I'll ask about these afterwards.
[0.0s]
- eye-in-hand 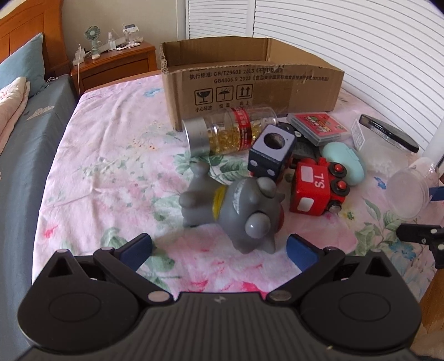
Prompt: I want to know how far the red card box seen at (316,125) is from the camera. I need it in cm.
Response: ~22.6 centimetres.

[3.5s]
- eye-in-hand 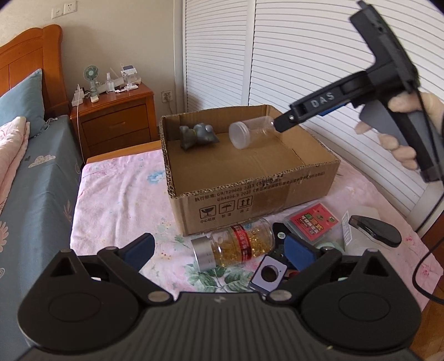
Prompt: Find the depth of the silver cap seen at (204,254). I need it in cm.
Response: ~21.0 centimetres.

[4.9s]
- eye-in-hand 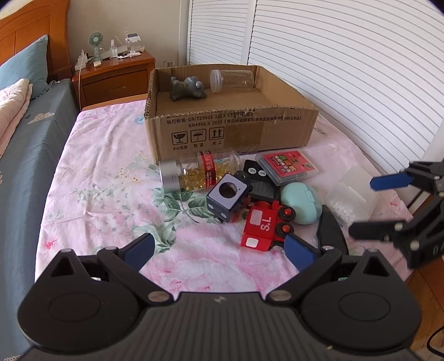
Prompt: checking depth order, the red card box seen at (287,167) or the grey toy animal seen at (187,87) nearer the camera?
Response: The red card box.

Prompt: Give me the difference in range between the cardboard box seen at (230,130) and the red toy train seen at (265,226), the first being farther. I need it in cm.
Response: ~7.3 centimetres.

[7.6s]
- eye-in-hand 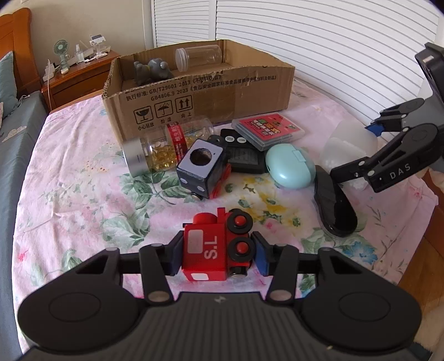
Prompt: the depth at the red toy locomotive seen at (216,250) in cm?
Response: ~12.7 centimetres.

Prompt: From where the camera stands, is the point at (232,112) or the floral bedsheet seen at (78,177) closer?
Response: The floral bedsheet seen at (78,177).

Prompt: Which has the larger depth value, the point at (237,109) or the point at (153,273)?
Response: The point at (237,109).

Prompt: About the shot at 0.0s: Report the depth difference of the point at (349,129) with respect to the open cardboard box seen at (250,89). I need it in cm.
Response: ~4.1 centimetres.

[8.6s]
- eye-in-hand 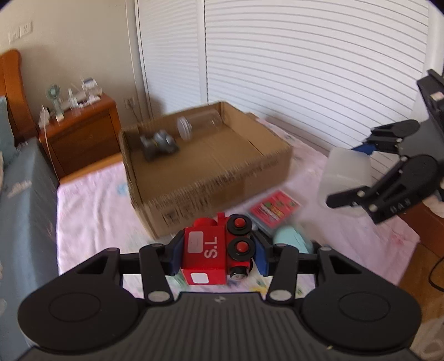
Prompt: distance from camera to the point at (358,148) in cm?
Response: ~23.5 centimetres.

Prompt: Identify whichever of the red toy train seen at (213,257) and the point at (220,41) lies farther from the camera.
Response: The point at (220,41).

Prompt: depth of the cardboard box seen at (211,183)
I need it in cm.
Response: ~26.7 centimetres.

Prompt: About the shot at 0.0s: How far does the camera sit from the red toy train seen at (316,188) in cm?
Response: ~15.2 centimetres.

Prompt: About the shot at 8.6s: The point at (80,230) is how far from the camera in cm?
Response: ~29.4 centimetres.

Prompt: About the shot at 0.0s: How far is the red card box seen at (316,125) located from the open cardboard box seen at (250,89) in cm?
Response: ~9.2 centimetres.

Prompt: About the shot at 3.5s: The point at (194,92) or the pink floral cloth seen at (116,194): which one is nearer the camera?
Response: The pink floral cloth seen at (116,194).

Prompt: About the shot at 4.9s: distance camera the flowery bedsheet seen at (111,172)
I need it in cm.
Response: ~26.4 centimetres.

